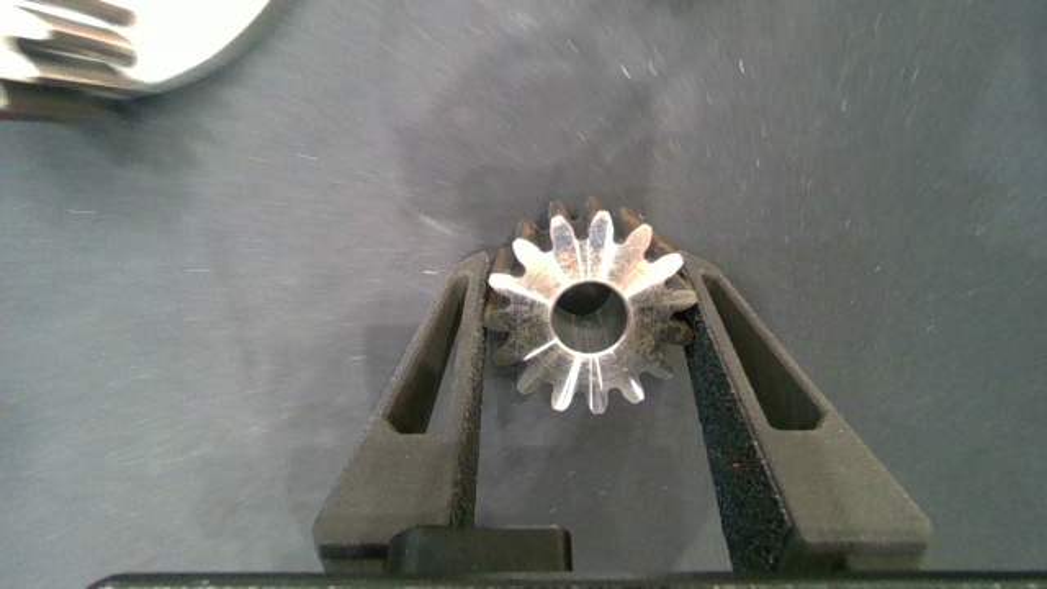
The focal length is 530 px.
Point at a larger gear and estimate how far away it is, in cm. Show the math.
Position in the image: (591, 326)
Edge pixels: (494, 269), (664, 345)
Apparent size = sqrt((664 - 494)**2 + (345 - 269)**2) = 186 px
Actual size ~ 3.8 cm
Distance from the camera = focal length * actual size / apparent size = 530 * 3.8 / 186 = 10.8 cm
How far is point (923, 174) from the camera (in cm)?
12.4
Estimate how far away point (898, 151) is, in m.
0.123
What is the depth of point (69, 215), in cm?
13.1
